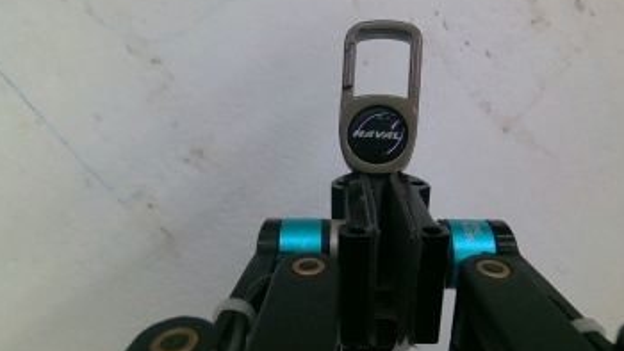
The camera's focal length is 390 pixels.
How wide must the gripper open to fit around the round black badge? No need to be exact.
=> The real-world width of the round black badge is close to 2 cm.
